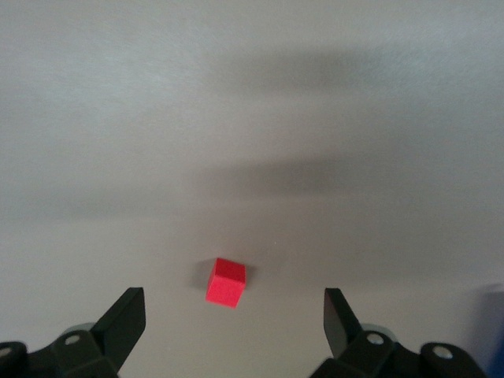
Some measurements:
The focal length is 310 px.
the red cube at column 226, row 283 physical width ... 0.038 metres.
